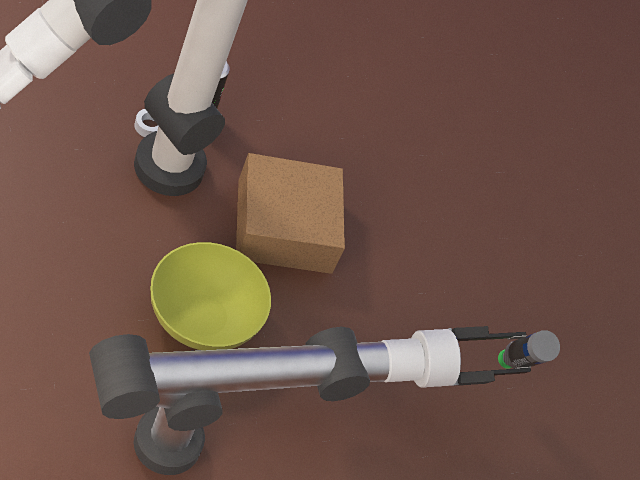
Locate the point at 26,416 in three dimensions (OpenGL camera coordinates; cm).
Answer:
(-41.6, -25.0, -178.1)

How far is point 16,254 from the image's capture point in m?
1.927

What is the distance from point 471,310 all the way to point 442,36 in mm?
633

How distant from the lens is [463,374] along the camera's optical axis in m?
1.852

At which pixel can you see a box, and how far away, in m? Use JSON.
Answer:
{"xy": [290, 213], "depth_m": 2.018}

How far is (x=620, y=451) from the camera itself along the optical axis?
6.637 feet

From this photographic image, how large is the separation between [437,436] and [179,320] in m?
0.437

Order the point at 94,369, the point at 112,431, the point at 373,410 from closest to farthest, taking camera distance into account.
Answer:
the point at 94,369 < the point at 112,431 < the point at 373,410

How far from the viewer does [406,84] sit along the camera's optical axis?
93.15 inches

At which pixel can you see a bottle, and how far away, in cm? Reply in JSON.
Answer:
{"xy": [530, 350], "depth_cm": 184.2}

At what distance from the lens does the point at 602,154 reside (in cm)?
240.2

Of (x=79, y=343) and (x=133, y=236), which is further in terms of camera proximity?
(x=133, y=236)

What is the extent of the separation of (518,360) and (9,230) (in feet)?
2.642

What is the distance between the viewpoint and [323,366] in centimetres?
176.5

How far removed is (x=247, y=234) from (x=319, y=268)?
0.488 feet

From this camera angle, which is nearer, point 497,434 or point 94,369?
point 94,369

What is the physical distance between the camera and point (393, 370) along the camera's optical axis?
181.3 centimetres

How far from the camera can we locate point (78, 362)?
1852mm

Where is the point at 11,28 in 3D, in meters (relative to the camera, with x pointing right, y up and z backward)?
(-0.535, 0.367, -2.182)
